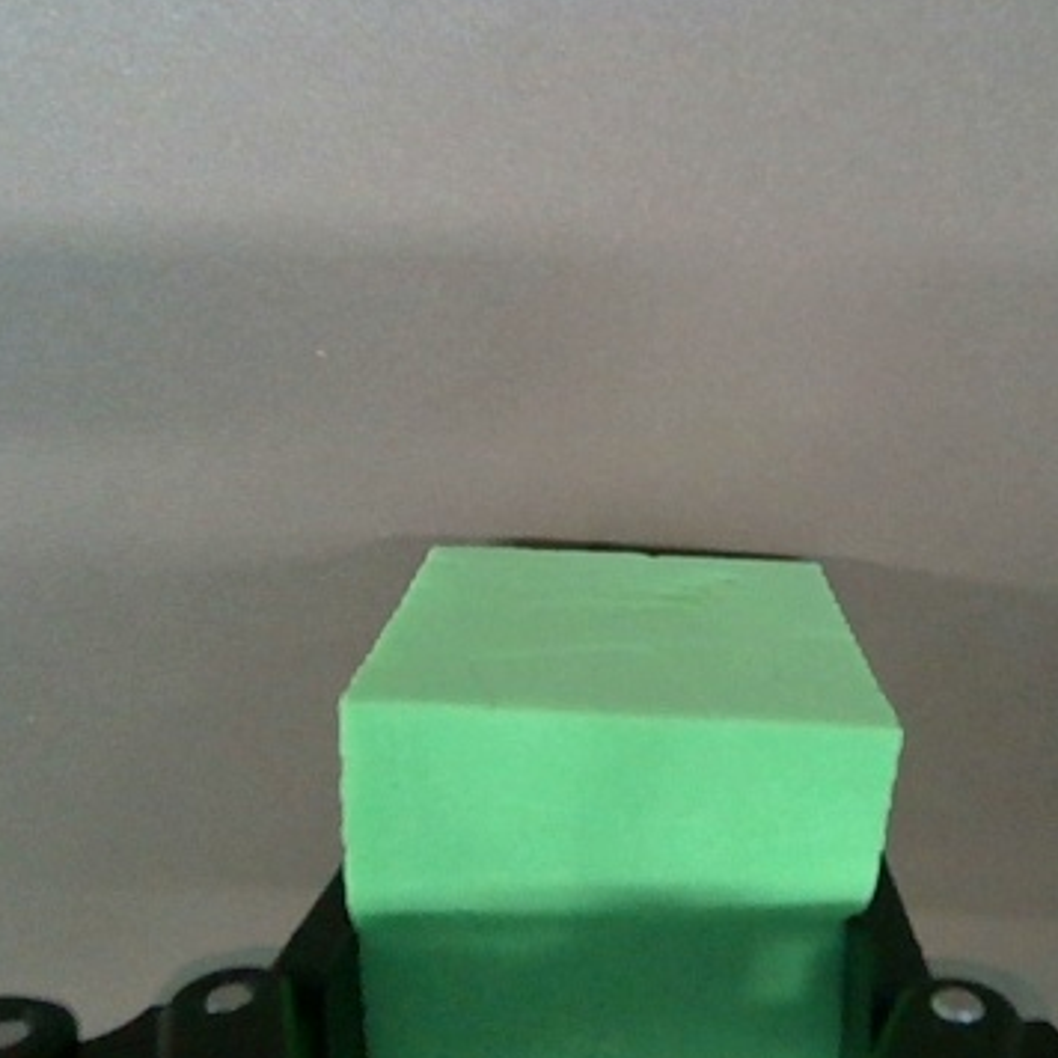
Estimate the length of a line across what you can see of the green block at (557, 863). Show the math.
True span: about 5.7 cm
Edge pixels: (345, 858), (873, 872)
Span in the image = sqrt((873 - 345)^2 + (872 - 858)^2) = 528 px
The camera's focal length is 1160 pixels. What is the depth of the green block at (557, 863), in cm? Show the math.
Depth = focal length * true span / span in the image = 1160 * 5.7 / 528 = 12.5 cm
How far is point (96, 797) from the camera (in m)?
0.20
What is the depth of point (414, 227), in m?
0.17
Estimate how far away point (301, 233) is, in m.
0.17
